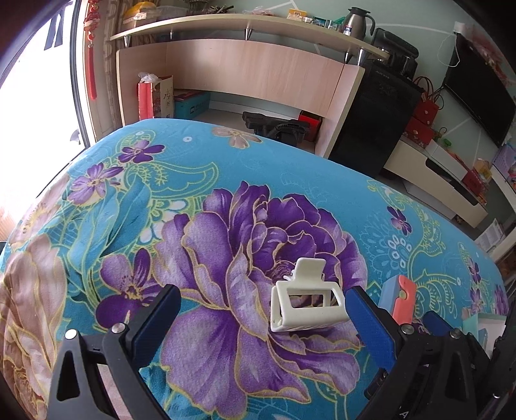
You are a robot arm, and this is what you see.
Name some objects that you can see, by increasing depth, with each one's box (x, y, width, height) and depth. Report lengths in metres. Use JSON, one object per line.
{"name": "red and blue box", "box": [378, 275, 39, 50], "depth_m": 0.138}
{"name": "white plastic hair clip", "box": [270, 257, 79, 75], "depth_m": 0.138}
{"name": "black appliance", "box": [329, 60, 94, 118], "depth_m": 0.734}
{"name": "black appliance", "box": [242, 112, 68, 35], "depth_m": 0.872}
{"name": "teal box", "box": [174, 92, 37, 28], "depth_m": 1.108}

